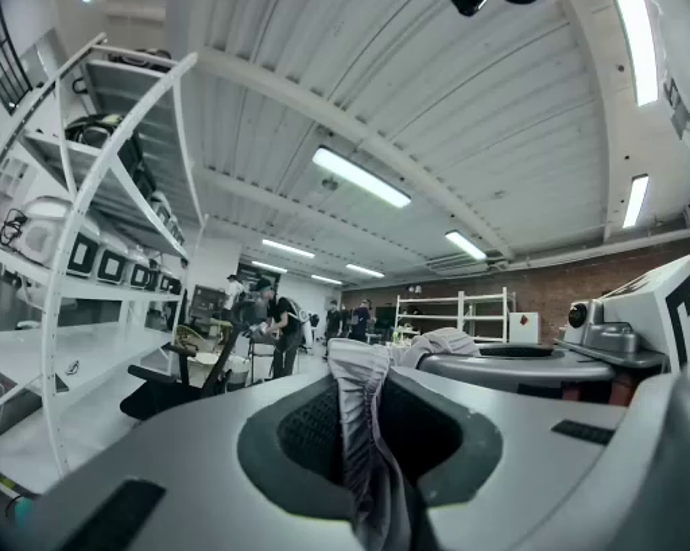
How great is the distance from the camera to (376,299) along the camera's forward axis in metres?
5.53

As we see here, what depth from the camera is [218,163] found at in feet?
8.28

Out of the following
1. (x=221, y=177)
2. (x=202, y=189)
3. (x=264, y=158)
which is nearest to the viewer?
(x=264, y=158)

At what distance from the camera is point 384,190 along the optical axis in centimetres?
209.1

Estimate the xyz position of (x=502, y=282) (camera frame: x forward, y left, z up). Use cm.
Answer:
(384.2, -352.8, -18.0)

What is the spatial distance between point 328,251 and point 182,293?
12.665ft

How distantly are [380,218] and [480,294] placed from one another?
3.05 meters

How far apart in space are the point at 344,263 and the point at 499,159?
4.23 m

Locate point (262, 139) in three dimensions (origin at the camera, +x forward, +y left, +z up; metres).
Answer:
(2.045, 1.001, 1.588)

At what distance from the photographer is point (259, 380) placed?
8.989 feet

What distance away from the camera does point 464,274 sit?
463.7 centimetres

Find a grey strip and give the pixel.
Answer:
[380, 492]

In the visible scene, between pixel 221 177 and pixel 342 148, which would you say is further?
pixel 221 177

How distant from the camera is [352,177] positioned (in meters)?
1.97

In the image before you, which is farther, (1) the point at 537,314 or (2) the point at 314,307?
(2) the point at 314,307

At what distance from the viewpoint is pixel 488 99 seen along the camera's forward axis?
1082mm

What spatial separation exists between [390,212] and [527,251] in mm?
3212

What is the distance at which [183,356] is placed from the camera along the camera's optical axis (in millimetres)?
1208
